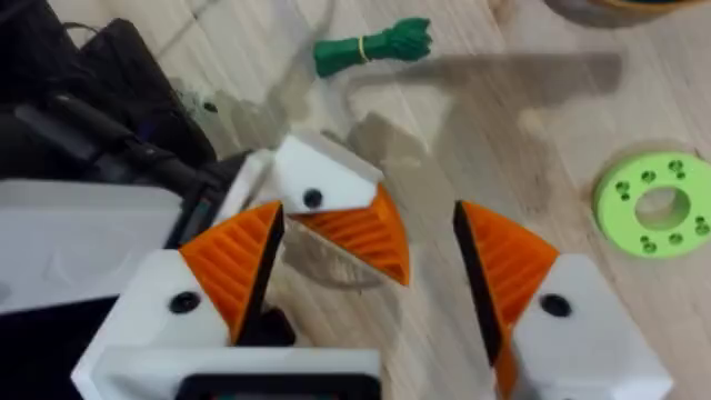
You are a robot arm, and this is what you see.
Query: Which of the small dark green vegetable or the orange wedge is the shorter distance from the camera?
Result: The orange wedge.
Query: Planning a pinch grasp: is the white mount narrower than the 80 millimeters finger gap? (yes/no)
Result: Yes.
